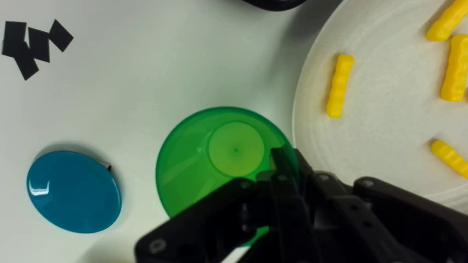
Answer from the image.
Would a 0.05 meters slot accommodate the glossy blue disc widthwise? no
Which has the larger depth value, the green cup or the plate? plate
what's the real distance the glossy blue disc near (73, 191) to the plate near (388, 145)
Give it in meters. 0.315
